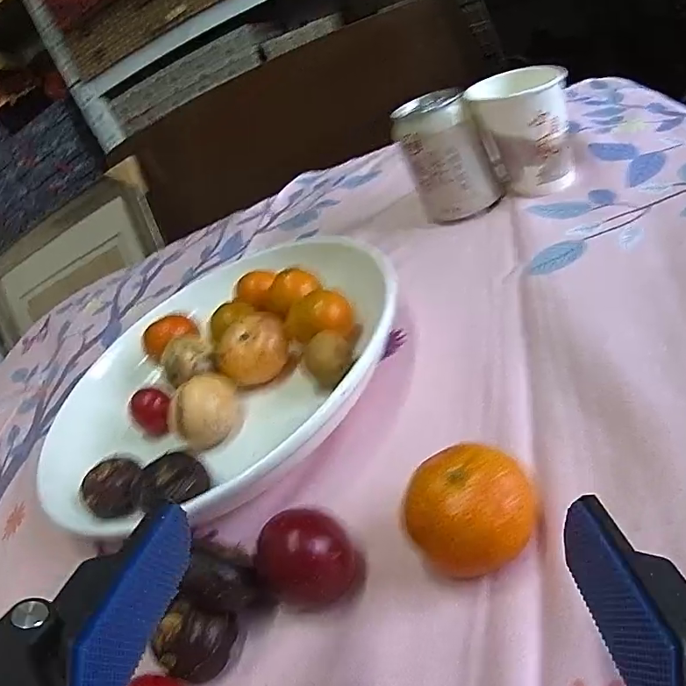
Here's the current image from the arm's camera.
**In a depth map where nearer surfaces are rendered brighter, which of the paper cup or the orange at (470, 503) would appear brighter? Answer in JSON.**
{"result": "the orange"}

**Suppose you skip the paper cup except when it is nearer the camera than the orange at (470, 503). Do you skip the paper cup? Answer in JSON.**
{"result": "yes"}

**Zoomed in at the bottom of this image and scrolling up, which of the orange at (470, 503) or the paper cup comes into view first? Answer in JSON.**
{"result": "the orange"}

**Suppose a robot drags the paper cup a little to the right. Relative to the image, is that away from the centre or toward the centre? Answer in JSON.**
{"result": "away from the centre"}

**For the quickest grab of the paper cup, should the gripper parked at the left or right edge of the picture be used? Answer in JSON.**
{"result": "right"}

